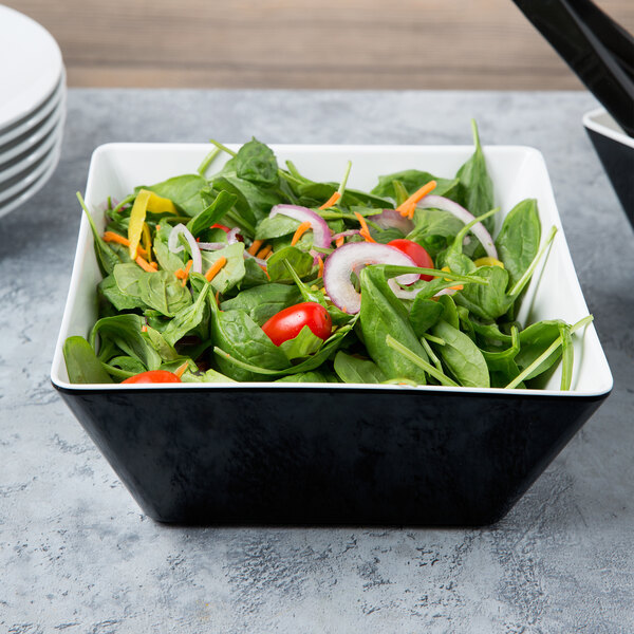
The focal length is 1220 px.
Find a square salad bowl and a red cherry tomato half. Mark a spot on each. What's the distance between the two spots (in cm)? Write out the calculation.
Square salad bowl: at (335, 418), depth ≈ 51.9 cm
Red cherry tomato half: at (297, 321), depth ≈ 55.6 cm
Difference across the image ≈ 4.4 cm
Depth difference = 55.6 - 51.9 = 3.7 cm
Total distance = sqrt(difference across the image^2 + depth difference^2) = sqrt(4.4^2 + 3.7^2) = 5.7 cm
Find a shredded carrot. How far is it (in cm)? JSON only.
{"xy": [415, 200], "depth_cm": 65.0}
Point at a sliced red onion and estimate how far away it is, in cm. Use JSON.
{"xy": [356, 263], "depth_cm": 59.3}
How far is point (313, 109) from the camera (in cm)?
88.6
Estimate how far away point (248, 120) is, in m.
0.871
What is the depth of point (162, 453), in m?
0.533
